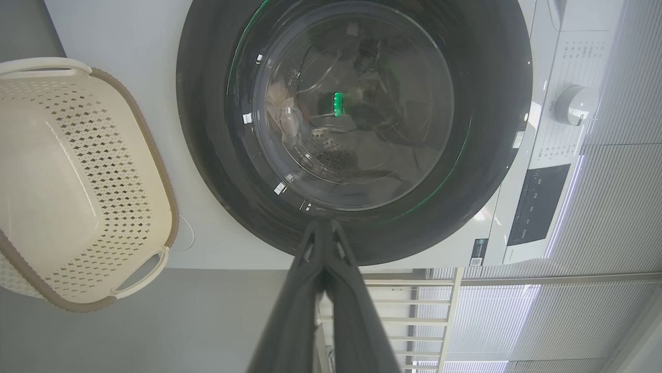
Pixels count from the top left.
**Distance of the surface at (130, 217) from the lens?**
17.9 in

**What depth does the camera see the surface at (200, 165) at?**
15.3 in

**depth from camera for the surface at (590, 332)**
30.1 in

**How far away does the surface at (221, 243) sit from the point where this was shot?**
20.4 in

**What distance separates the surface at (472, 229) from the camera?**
17.7 in

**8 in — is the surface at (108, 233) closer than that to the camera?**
No

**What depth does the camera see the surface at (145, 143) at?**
16.1 in

